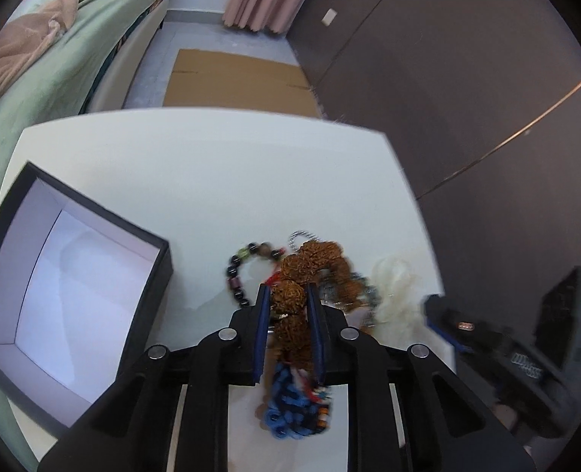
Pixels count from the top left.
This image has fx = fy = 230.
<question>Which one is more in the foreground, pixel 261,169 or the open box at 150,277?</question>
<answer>open box at 150,277</answer>
